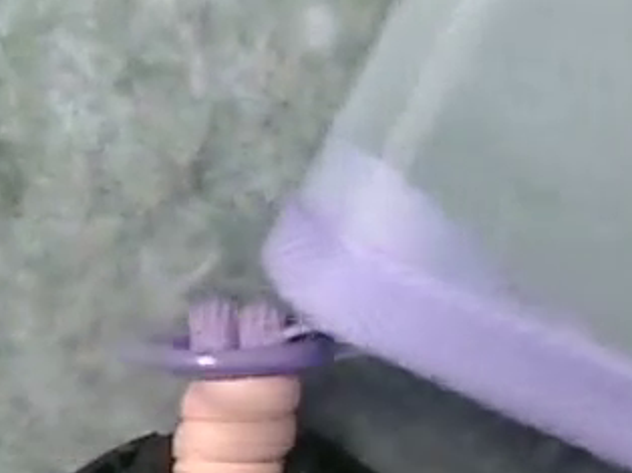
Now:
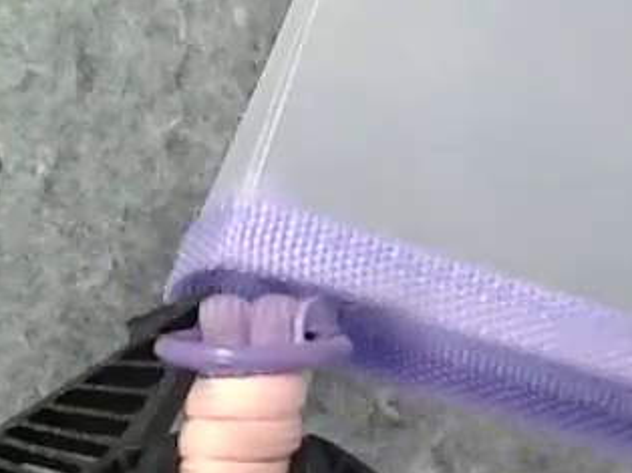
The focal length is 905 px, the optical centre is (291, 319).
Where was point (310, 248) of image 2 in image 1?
moved
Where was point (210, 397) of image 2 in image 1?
moved
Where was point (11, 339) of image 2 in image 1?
out of view
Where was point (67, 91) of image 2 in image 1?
out of view
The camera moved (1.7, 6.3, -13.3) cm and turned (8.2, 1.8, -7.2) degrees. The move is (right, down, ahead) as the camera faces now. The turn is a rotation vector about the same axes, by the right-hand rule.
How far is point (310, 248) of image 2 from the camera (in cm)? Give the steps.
Same point in image 1: it moved, so can't triangulate
Depth by eye ≈ 12.9 cm
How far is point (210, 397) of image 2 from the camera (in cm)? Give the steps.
Same point in image 1: it moved, so can't triangulate
Depth by eye ≈ 11.6 cm
